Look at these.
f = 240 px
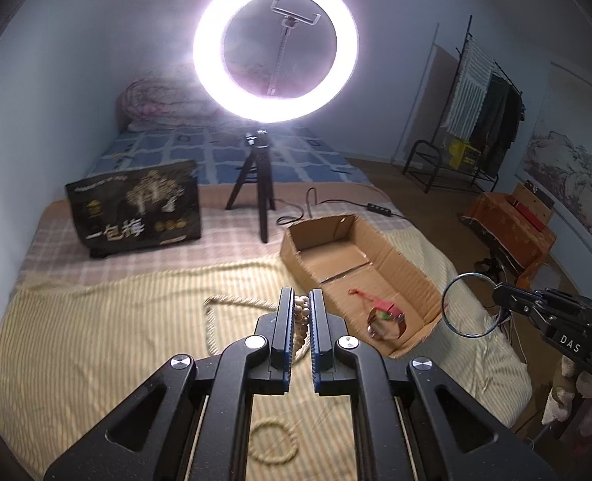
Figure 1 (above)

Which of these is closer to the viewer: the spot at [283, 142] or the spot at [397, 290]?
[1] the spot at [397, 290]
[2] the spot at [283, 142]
[1]
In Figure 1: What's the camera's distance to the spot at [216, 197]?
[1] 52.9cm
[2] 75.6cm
[1]
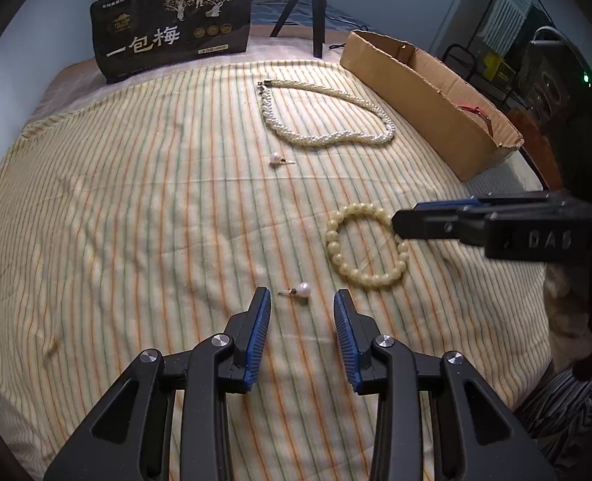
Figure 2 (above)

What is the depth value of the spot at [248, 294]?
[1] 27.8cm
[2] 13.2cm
[2]
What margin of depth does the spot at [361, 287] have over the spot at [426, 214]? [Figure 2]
2.2cm
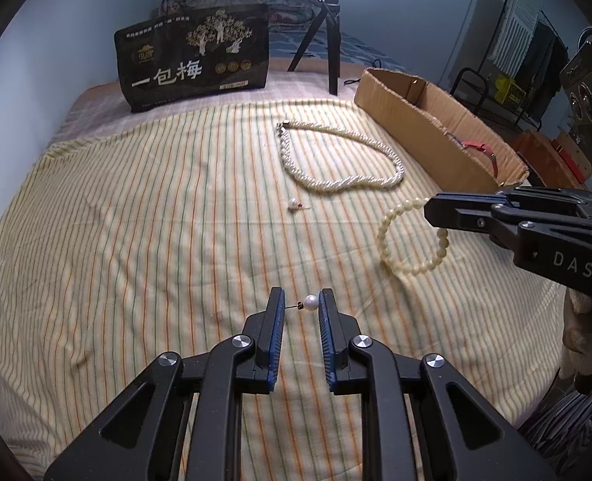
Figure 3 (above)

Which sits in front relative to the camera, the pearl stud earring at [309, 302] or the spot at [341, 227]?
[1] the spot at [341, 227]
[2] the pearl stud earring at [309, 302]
[2]
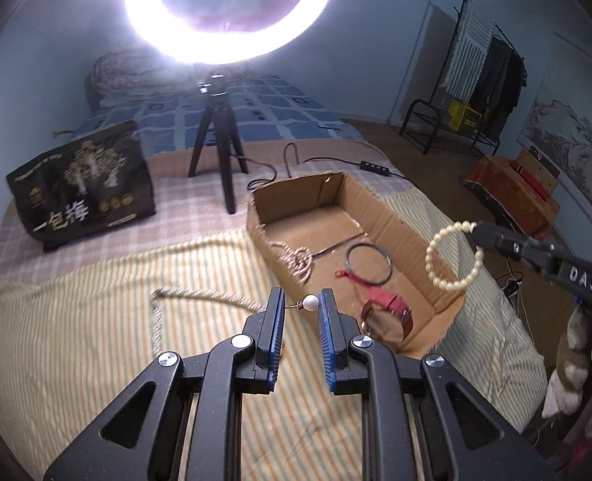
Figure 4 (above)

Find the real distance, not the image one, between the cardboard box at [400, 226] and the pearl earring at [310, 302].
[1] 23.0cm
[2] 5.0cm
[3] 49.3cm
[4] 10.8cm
[1]
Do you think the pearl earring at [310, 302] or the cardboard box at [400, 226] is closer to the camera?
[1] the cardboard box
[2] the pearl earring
[2]
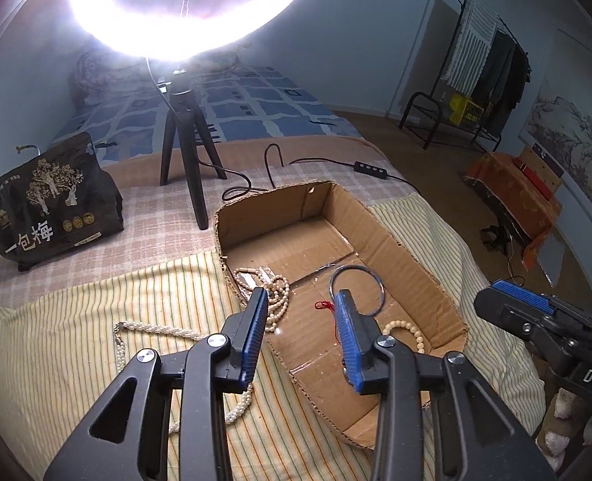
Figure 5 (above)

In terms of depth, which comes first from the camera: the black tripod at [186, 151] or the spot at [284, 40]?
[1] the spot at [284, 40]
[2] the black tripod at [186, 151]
[2]
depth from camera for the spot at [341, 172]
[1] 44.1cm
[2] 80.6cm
[1]
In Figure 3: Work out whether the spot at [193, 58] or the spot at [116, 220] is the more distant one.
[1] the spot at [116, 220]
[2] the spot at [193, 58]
[2]
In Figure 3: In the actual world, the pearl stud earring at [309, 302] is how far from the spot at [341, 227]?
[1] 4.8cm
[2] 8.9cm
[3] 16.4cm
[2]
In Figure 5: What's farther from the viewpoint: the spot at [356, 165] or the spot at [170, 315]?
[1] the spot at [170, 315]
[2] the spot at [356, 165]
[2]
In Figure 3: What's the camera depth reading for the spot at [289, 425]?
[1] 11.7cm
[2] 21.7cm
[1]
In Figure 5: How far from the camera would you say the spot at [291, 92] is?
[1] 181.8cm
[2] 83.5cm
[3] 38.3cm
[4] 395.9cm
[2]
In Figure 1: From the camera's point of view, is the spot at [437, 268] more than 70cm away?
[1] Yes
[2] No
[2]
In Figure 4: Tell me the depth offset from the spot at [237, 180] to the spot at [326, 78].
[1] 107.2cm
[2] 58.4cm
[1]
